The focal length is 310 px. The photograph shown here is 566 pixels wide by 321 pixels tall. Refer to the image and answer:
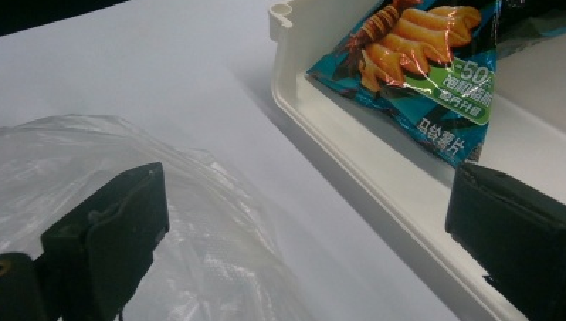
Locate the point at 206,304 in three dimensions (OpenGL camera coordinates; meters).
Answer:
(-0.047, -0.088, -0.187)

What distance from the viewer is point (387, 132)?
0.27 m

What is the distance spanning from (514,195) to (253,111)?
0.24 m

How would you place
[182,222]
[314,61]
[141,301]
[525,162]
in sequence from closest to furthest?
[141,301] → [182,222] → [525,162] → [314,61]

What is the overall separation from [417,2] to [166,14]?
0.975 ft

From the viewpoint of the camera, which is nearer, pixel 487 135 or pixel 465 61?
pixel 465 61

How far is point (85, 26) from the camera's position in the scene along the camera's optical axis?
366 mm

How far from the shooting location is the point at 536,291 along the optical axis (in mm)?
65

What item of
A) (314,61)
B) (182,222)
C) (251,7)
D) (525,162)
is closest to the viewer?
(182,222)

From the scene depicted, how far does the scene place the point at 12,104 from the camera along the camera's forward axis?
287 millimetres

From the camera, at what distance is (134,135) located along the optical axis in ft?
0.87

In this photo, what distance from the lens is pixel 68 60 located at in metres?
0.33

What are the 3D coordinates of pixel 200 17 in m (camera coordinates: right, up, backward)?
(-0.103, 0.178, -0.380)

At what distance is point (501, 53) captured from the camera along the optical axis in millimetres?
236

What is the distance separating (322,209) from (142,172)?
0.17 meters

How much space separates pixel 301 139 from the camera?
26.9 cm

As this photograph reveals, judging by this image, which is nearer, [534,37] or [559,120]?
[534,37]

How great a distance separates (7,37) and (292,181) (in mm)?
376

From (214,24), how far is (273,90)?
169mm

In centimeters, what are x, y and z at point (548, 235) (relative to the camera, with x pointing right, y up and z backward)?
(5.3, -1.5, -6.2)

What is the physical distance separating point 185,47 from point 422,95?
254 mm

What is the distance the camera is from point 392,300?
19.2 cm

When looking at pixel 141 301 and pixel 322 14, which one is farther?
pixel 322 14
